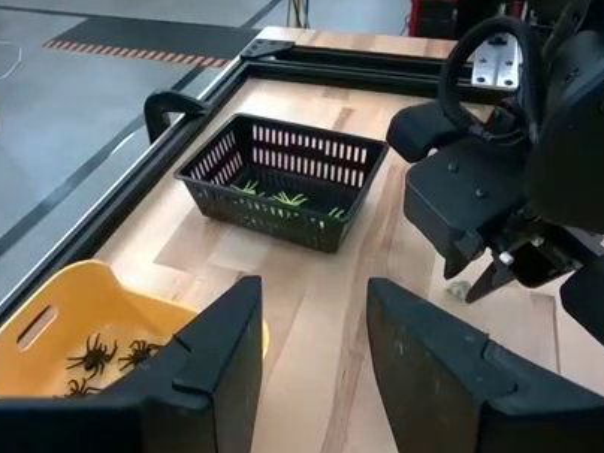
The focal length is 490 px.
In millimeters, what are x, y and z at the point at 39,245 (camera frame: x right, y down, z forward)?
(-902, 67, 1607)

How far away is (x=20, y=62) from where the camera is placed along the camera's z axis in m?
2.723

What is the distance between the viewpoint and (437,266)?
38.9 centimetres

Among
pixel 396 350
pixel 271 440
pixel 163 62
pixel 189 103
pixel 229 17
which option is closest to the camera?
pixel 396 350

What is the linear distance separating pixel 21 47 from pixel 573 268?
3.440m

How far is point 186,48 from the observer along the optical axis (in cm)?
278.3

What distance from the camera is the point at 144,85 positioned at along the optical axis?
244.8 centimetres

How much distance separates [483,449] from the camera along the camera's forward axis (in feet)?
0.202

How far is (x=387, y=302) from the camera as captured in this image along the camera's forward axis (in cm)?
9.3

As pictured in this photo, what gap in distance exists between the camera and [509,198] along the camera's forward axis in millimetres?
232

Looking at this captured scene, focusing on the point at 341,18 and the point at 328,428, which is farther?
the point at 341,18

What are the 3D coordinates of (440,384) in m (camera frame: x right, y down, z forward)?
(0.020, 0.023, 0.072)

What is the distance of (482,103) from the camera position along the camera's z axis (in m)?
0.570

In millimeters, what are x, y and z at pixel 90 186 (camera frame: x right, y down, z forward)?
(-829, -158, 1842)

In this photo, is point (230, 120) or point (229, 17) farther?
point (229, 17)

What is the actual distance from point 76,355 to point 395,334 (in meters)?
0.299

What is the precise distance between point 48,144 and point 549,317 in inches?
86.87

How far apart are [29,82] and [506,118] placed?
2868 mm

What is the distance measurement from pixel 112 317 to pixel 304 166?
221mm

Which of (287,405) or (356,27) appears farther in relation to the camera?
(356,27)

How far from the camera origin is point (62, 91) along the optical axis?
243.9 centimetres

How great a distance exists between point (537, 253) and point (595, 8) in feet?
0.449

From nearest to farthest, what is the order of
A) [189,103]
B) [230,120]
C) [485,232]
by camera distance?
[485,232] → [230,120] → [189,103]
